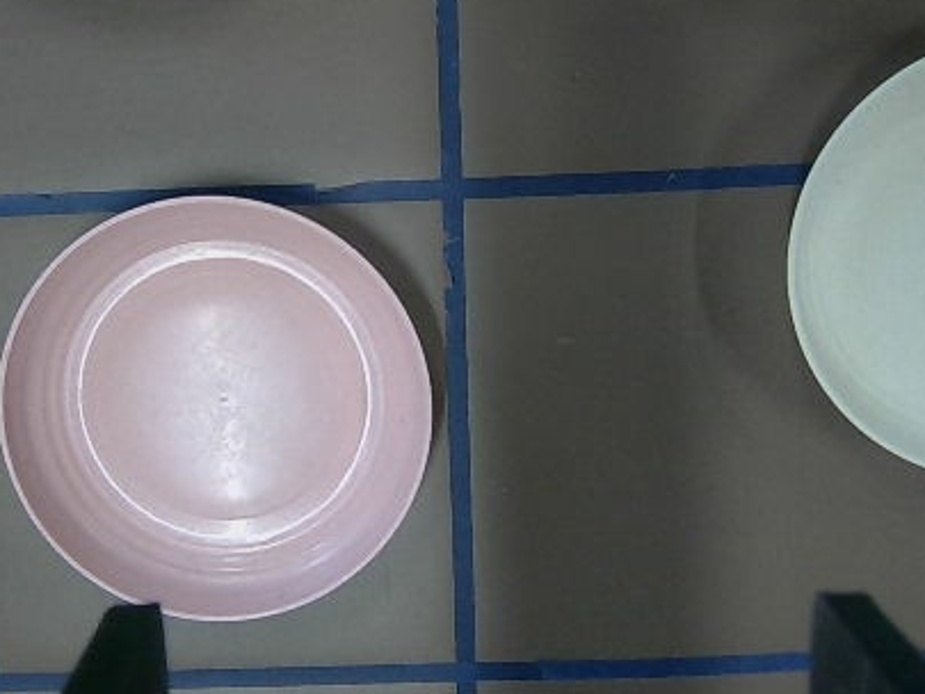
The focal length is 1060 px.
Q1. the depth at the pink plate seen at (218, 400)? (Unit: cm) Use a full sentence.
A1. The pink plate appears at a camera distance of 51.2 centimeters.

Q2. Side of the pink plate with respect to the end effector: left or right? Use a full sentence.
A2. For alignment with the pink plate, the direction of travel is left.

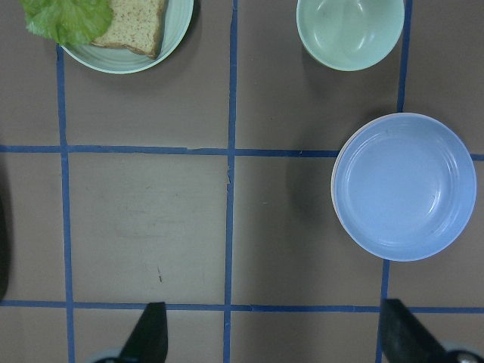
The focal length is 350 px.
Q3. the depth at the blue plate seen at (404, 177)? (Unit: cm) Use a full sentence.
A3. The blue plate appears at a camera distance of 51.3 centimeters.

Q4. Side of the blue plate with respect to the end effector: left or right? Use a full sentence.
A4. For alignment with the blue plate, the direction of travel is right.

